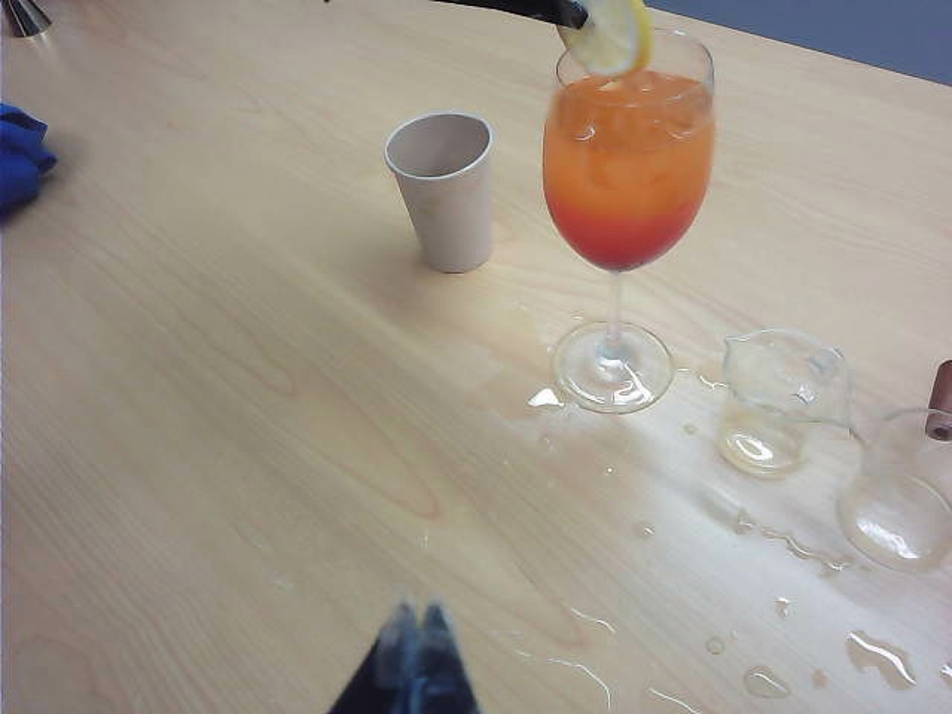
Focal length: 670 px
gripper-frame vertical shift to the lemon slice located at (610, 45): up: 1.7 inches
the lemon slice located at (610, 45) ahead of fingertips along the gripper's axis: 10.3 inches
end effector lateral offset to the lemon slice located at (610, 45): right: 2.3 inches
